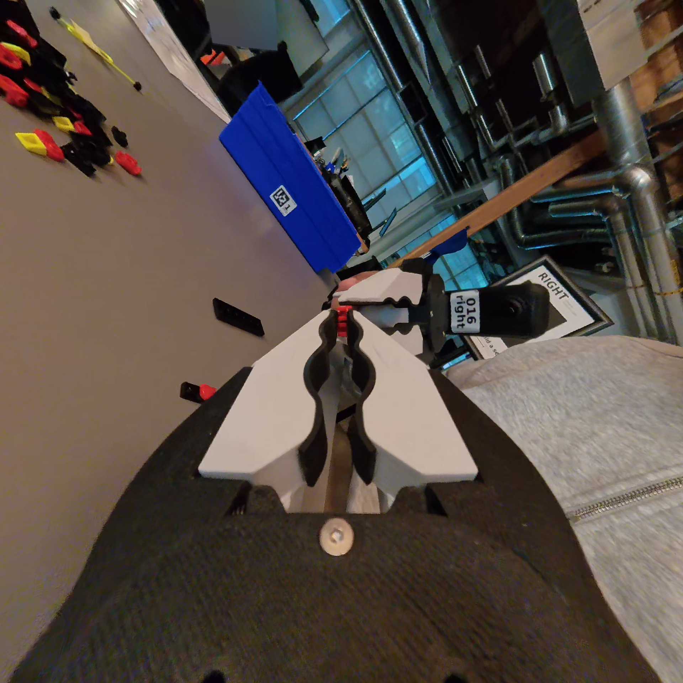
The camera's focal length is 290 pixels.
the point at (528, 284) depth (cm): 22.7
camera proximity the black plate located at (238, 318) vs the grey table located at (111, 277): grey table
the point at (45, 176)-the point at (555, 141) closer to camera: point at (45, 176)
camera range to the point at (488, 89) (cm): 362.7
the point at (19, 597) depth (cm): 7.2
